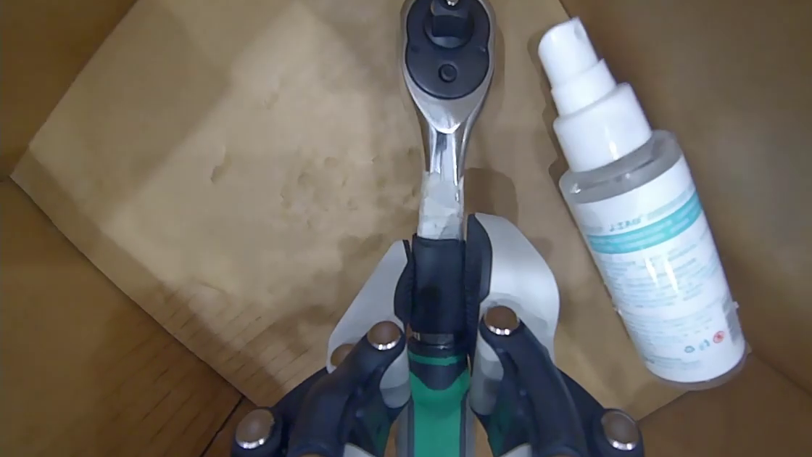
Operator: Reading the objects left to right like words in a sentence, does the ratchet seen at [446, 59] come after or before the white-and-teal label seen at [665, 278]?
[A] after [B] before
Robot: B
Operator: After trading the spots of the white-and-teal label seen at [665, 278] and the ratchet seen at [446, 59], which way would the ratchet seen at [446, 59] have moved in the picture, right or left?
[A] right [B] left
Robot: A
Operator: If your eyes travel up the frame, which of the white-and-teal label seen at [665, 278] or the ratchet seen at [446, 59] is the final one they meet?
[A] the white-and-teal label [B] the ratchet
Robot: B
